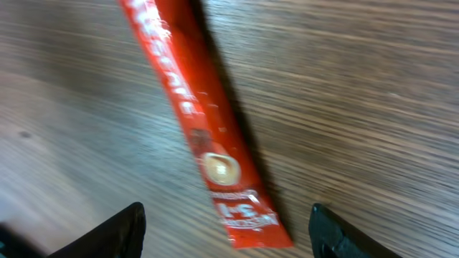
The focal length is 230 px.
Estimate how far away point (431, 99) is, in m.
0.067
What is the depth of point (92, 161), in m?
0.163
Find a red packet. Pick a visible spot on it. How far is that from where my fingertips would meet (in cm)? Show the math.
Where the fingertips would meet: at (226, 214), depth ≈ 9.5 cm
Red packet: at (161, 18), depth ≈ 8.1 cm
Ahead = object depth - fingertip depth = 8.1 - 9.5 = -1.4 cm
Right of the fingertips ≈ -2.3 cm
Down from the fingertips ≈ -7.4 cm
Distance = sqrt(ahead^2 + right^2 + down^2) = sqrt((-1.4)^2 + (-2.3)^2 + (-7.4)^2) = 7.9 cm
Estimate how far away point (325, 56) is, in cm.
7.5
